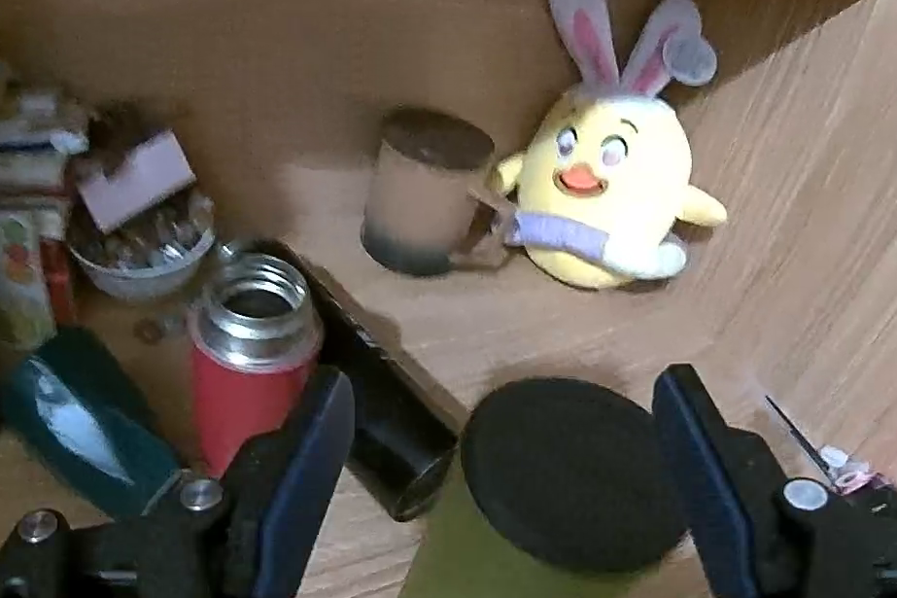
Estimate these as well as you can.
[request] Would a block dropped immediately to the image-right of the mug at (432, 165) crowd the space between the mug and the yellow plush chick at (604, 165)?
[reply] yes
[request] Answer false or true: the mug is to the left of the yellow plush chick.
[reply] true
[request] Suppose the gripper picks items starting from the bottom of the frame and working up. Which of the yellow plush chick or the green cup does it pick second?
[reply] the yellow plush chick
